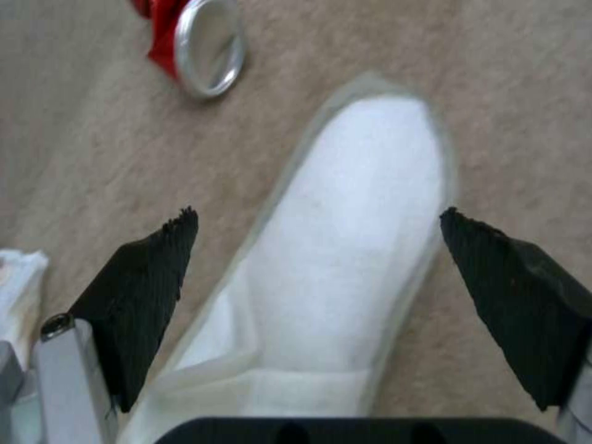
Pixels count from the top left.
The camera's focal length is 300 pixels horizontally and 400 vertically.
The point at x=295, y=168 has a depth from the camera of 20 cm.
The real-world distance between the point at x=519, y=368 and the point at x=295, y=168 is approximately 14 cm.
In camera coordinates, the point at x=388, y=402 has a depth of 15 cm.
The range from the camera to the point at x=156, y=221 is 20 cm.
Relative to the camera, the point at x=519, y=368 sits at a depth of 8 cm.
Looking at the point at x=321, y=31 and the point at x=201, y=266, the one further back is the point at x=321, y=31.
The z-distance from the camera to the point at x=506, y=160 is 18 cm.
